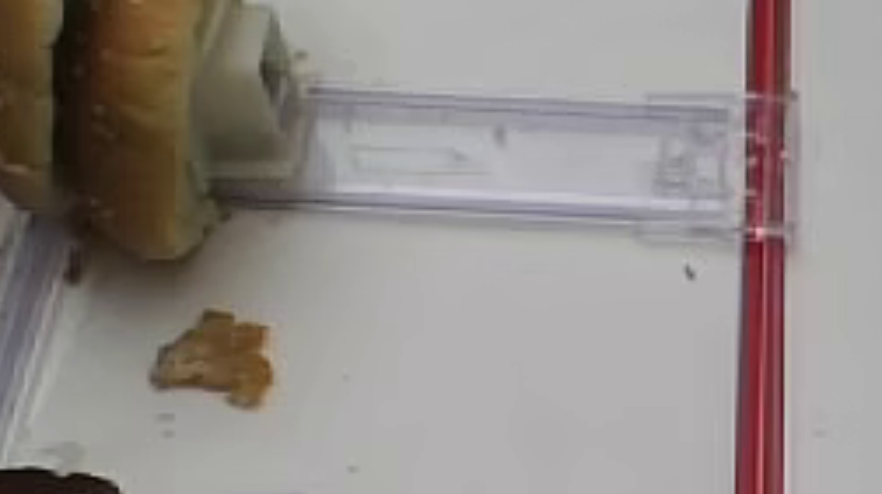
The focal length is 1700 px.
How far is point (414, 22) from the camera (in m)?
0.43
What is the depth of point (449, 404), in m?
0.37
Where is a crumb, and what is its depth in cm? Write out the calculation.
Pixel: (222, 355)
Edge pixels: (165, 343), (271, 369)
Size in pixels = √((271 - 165)² + (369 - 343)²) = 109 px
Physical size ≈ 2.4 cm
Distance from the camera = focal length × physical size / size in pixels = 1700 × 2.4 / 109 = 37.4 cm
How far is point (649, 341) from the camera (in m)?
0.38
